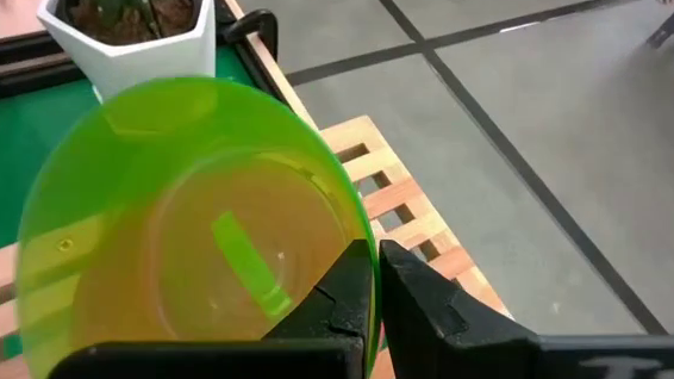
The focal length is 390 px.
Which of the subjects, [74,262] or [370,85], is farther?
[370,85]

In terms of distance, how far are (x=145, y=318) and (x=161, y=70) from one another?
0.270 meters

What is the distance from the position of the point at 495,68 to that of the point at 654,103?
0.833 m

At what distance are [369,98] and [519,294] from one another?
971 millimetres

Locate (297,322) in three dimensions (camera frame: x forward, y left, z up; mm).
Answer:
(63, 6, -22)

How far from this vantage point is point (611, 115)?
1.822 m

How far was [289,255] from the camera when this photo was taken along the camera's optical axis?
0.491 ft

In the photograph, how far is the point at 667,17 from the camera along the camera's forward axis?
7.635 ft

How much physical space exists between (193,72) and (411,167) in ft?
3.991

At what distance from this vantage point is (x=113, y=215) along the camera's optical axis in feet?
0.476

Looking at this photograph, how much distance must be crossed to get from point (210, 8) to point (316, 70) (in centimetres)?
139.8

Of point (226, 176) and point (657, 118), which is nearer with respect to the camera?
point (226, 176)

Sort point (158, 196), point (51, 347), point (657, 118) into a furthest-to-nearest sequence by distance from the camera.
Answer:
point (657, 118), point (158, 196), point (51, 347)

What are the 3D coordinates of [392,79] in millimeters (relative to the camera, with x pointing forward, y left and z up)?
(1760, -250, 496)

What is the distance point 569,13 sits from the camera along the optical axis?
2.212 metres

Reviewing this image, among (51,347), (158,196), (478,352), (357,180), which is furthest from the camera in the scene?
(357,180)

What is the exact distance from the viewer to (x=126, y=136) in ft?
0.445

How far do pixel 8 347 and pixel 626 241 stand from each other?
1.820 meters

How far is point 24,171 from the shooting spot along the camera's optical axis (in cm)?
40.6

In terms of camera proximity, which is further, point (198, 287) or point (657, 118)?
point (657, 118)

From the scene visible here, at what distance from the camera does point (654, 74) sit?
2.027m

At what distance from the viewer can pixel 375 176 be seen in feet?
0.845

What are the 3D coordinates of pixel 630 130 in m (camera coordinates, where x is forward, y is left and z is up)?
(1.785, -1.379, 0.277)
